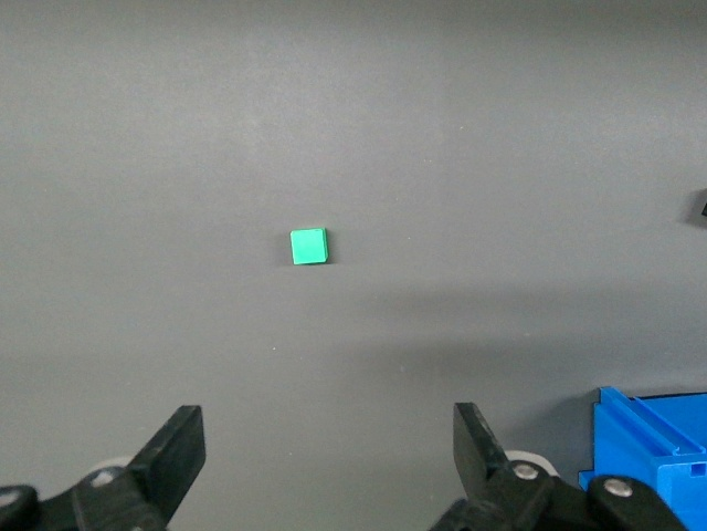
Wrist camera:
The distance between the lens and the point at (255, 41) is 46.2 centimetres.
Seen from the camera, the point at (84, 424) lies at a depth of 54.4 centimetres.
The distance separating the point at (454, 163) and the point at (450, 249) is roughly 9.8 centimetres.
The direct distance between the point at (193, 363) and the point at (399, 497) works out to 31.7 centimetres.
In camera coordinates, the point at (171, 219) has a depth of 49.8 centimetres.
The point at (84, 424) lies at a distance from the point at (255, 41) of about 51.3 centimetres.
